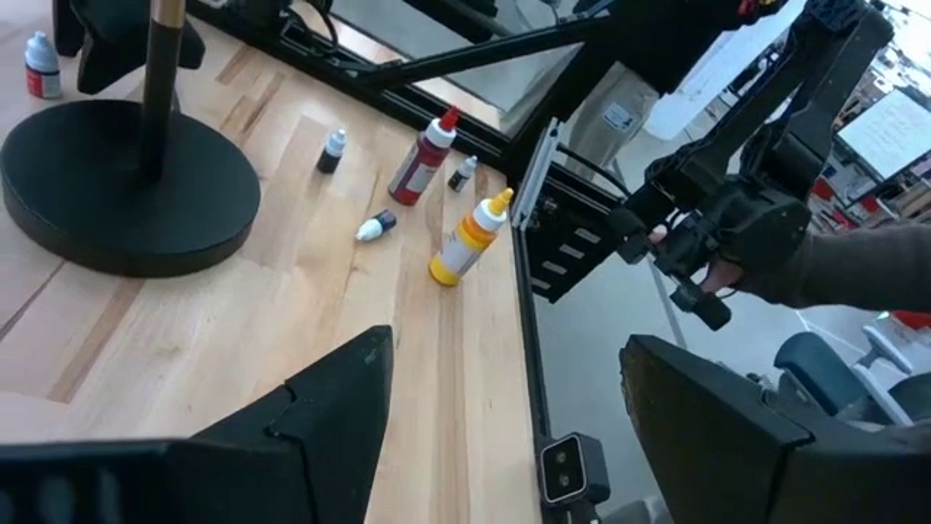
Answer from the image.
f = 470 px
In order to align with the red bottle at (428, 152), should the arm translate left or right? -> left
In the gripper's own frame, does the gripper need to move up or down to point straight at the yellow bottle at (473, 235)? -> down
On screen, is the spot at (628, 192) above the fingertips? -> yes
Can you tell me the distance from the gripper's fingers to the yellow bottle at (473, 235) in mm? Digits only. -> 318
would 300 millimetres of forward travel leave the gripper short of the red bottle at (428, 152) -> yes
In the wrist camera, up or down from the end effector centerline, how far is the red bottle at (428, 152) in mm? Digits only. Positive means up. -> +3
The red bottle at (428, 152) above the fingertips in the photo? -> yes
